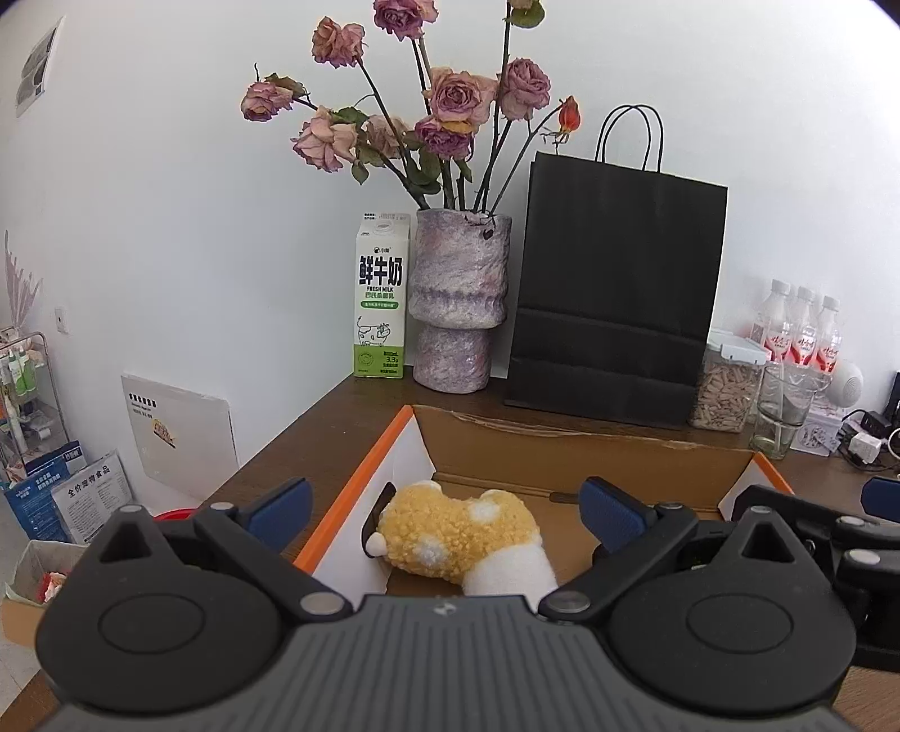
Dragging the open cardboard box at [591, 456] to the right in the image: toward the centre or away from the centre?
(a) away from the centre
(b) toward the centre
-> (a)
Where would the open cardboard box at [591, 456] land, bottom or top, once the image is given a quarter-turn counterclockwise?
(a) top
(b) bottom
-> (a)
